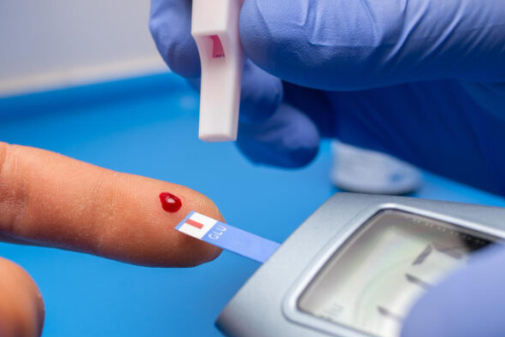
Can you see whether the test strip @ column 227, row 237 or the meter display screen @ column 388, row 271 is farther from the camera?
Farther: the test strip
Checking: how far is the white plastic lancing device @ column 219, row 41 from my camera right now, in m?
Its depth is about 0.167 m.
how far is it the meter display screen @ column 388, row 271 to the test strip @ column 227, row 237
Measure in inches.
Somewhere around 1.3 in.
